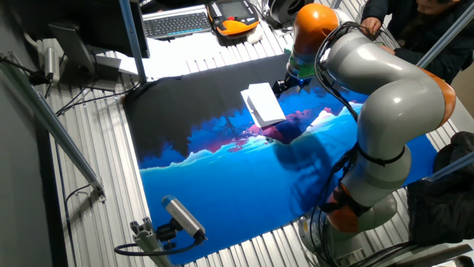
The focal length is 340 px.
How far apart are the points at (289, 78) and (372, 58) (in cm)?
42.3
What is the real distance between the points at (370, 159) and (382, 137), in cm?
10.7
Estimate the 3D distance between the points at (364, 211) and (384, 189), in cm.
9.4
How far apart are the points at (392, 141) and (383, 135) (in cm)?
2.8
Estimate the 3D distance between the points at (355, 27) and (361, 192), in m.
0.465
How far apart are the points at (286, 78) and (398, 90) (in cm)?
54.7
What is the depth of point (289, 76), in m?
1.206
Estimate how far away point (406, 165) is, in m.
0.821
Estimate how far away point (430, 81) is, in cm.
73.7
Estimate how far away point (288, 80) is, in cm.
122.7
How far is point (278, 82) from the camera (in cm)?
124.1
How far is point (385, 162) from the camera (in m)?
0.795
